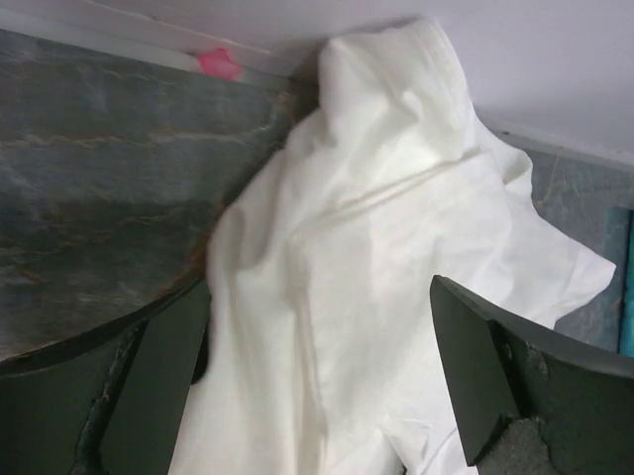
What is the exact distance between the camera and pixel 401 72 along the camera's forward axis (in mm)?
180

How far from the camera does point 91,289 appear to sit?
0.144m

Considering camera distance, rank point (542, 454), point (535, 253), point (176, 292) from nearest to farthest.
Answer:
1. point (542, 454)
2. point (176, 292)
3. point (535, 253)

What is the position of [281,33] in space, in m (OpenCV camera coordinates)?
(-0.018, -0.092, 0.172)

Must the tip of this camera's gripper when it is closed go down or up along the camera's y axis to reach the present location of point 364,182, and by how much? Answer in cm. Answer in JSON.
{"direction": "up", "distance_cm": 4.6}

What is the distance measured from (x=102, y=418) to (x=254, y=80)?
154mm

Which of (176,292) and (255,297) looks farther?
(255,297)

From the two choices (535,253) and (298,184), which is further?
(535,253)

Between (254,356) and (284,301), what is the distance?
26 millimetres

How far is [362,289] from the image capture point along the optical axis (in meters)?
0.187

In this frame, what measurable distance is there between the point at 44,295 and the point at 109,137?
6.3 cm

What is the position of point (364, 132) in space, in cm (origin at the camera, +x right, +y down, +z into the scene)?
(1.9, -5.0, 18.1)

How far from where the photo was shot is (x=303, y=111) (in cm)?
20.0

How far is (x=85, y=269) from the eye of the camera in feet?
0.470

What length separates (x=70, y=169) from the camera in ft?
0.462

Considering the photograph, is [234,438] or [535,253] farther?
[535,253]

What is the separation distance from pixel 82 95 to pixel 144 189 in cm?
4.0

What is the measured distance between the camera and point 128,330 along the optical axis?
0.305 ft

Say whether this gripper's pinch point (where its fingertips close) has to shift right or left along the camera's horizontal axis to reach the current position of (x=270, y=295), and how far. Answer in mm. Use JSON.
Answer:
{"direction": "left", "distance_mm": 21}

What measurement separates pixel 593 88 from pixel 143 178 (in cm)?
27.6

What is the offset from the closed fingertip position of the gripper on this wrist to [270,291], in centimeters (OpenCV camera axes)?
(-2.1, 0.4, 1.8)

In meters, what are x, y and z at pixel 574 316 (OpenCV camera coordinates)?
(0.251, 0.077, 0.383)

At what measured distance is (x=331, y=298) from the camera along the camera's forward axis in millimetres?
177

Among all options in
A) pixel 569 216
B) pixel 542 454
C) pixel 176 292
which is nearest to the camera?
pixel 542 454

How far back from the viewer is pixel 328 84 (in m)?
0.176

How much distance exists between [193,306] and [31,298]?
5.8 centimetres

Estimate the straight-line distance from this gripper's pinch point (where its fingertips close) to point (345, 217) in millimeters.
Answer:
44
